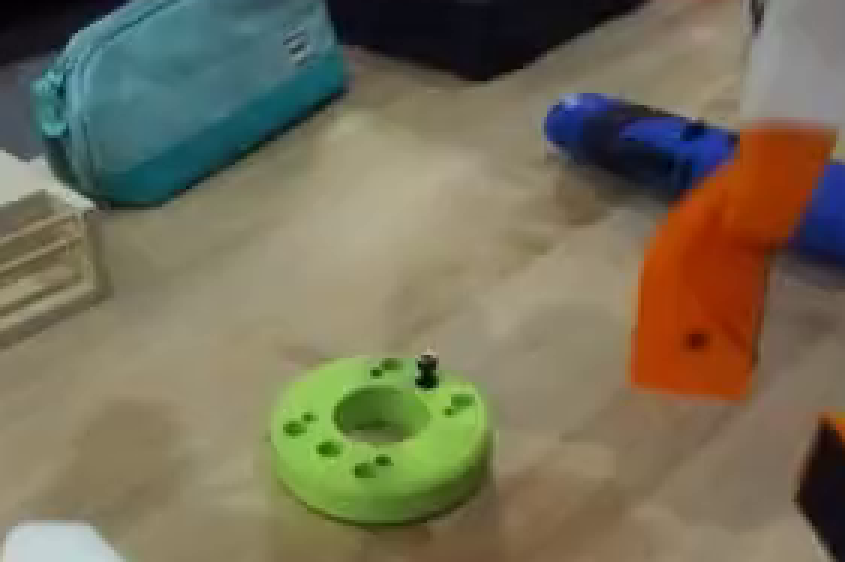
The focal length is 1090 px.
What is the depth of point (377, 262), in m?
0.570
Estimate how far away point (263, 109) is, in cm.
68.4
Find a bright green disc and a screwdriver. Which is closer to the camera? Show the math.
Bright green disc: at (383, 443), depth ≈ 45.0 cm
Screwdriver: at (663, 151), depth ≈ 58.3 cm
Depths: 45.0 < 58.3
Answer: bright green disc
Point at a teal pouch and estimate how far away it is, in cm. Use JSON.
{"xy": [190, 76], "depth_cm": 64.2}
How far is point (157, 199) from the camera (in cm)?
63.6
